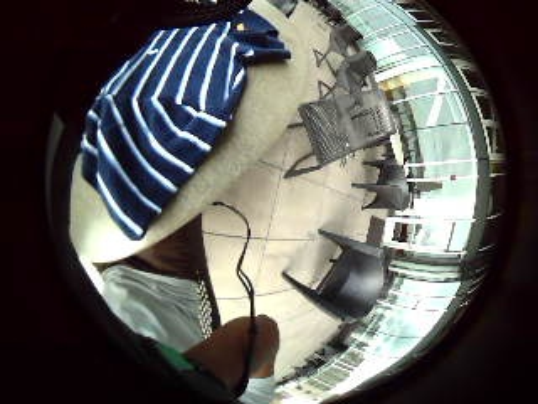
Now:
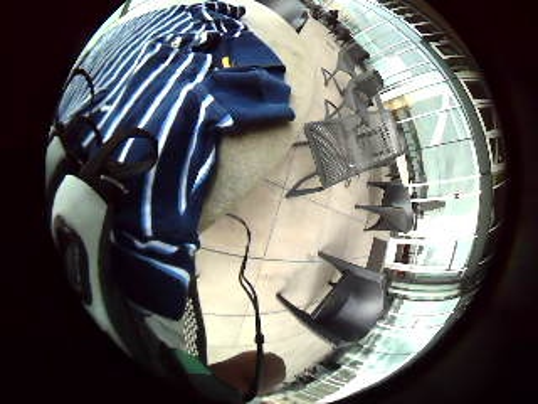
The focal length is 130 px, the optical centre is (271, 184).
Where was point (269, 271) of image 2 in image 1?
[273, 251]
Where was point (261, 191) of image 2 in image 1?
[260, 173]
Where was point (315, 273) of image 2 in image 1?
[316, 250]
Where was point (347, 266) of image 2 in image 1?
[347, 243]
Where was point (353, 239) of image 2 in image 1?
[352, 217]
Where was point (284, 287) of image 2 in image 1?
[288, 265]
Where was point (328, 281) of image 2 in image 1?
[329, 258]
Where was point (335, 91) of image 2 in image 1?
[328, 72]
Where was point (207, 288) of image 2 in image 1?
[215, 272]
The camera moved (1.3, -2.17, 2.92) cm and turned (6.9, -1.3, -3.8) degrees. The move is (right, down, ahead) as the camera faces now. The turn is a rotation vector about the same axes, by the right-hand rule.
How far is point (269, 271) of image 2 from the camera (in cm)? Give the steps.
Match in image 1: (273, 251)
Lens distortion: too large to triangulate
Depth ~ 93.3 cm
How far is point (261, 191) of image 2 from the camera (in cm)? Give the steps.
Match in image 1: (260, 173)
Lens distortion: small
With the camera's turn undone = (260, 173) rotated by (-6.9, 1.3, 3.8) degrees = (263, 188)
Shift in y = 188 - 191 = -3 px, too small to triangulate
Depth ~ 94.0 cm
